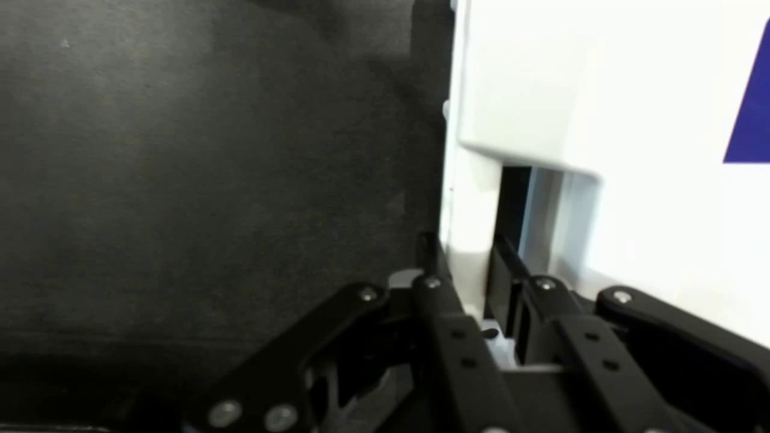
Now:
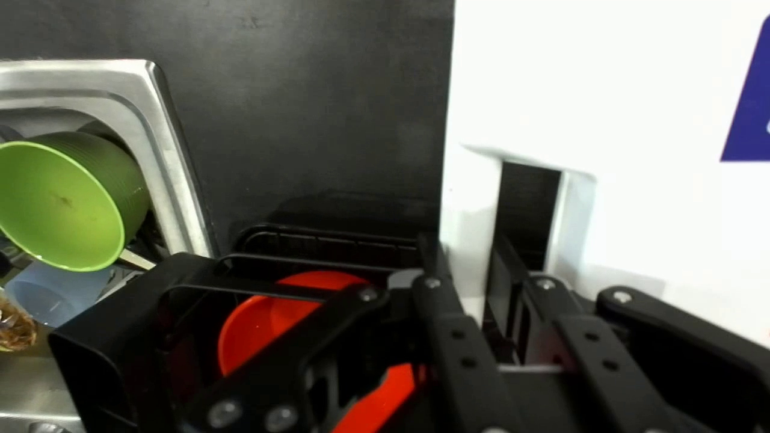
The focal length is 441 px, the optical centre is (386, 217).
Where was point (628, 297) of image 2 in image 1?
on the gripper
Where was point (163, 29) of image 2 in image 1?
out of view
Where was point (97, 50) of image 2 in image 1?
out of view
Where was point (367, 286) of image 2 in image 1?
on the gripper
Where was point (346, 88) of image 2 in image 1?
out of view
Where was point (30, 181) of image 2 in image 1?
out of view
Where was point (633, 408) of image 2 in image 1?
on the gripper
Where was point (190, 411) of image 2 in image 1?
on the gripper
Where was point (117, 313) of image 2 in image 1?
out of view
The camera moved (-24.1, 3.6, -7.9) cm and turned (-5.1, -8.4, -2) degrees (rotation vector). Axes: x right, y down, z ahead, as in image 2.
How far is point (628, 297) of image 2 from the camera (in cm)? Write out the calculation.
In image 1: it moves with the camera, so can't triangulate
Depth by eye: about 11.8 cm
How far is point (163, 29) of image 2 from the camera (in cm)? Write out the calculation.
In image 1: out of view, so can't triangulate
Depth by eye: about 29.0 cm
